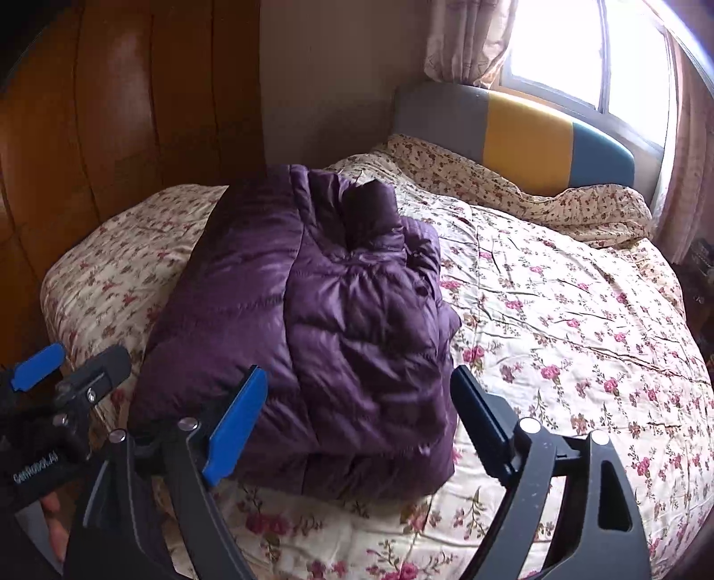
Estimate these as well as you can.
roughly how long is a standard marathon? a marathon is about 42.2 kilometres, or 26.2 miles, long.
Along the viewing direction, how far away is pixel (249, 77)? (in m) 1.172
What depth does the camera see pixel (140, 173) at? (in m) 0.857
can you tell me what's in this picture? a folded puffy jacket or similar quilted item lies on a flower-patterned bed near a window, with gripper jaws reaching in from the bottom.
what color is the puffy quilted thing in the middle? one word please purple
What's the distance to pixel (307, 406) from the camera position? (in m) 0.121
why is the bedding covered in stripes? it isn't striped, it has flowers
